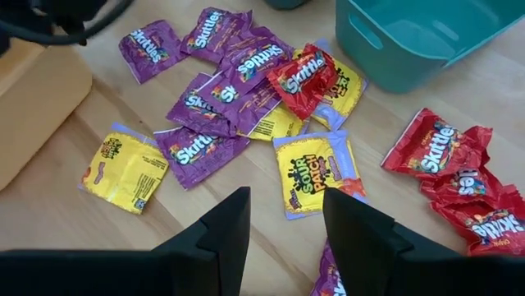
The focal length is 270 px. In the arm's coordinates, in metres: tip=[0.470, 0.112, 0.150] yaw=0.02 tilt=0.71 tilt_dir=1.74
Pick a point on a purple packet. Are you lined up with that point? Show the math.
Purple packet: pixel (150, 46)
Going straight down, the gripper lands at: (295, 224)
Error right in the picture: about -0.172 m
Error up in the picture: about 0.216 m
Picture right, in the arm's axes = (cos(yaw), sin(yaw)) = (cos(0.02), sin(0.02)) = (1.000, 0.020)
Picture up, in the arm's axes = (-sin(yaw), cos(yaw)) = (-0.020, 1.000)
Move = error right * picture right + error up * picture up = -0.172 * (1.000, 0.020) + 0.216 * (-0.020, 1.000) = (-0.176, 0.213) m
Target = tip + move = (0.470, 0.112) + (-0.176, 0.213) = (0.294, 0.325) m
Distance to move = sqrt((-0.176)^2 + 0.213^2) = 0.276 m
Lined up (within 0.02 m)? 0.276 >= 0.02, so no
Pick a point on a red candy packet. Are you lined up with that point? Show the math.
Red candy packet: pixel (303, 78)
Going straight down, the gripper lands at: (295, 224)
Error right in the picture: about 0.015 m
Error up in the picture: about 0.135 m
Picture right, in the arm's axes = (cos(yaw), sin(yaw)) = (cos(0.02), sin(0.02)) = (1.000, 0.020)
Picture up, in the arm's axes = (-sin(yaw), cos(yaw)) = (-0.020, 1.000)
Move = error right * picture right + error up * picture up = 0.015 * (1.000, 0.020) + 0.135 * (-0.020, 1.000) = (0.012, 0.135) m
Target = tip + move = (0.470, 0.112) + (0.012, 0.135) = (0.482, 0.247) m
Distance to move = sqrt(0.012^2 + 0.135^2) = 0.136 m
Lined up (within 0.02 m)? 0.136 >= 0.02, so no
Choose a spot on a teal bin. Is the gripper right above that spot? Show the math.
Teal bin: pixel (405, 37)
Going straight down, the gripper lands at: (295, 224)
Error right in the picture: about 0.140 m
Error up in the picture: about 0.213 m
Picture right, in the arm's axes = (cos(yaw), sin(yaw)) = (cos(0.02), sin(0.02)) = (1.000, 0.020)
Picture up, in the arm's axes = (-sin(yaw), cos(yaw)) = (-0.020, 1.000)
Move = error right * picture right + error up * picture up = 0.140 * (1.000, 0.020) + 0.213 * (-0.020, 1.000) = (0.136, 0.216) m
Target = tip + move = (0.470, 0.112) + (0.136, 0.216) = (0.606, 0.328) m
Distance to move = sqrt(0.136^2 + 0.216^2) = 0.255 m
Lined up (within 0.02 m)? 0.255 >= 0.02, so no
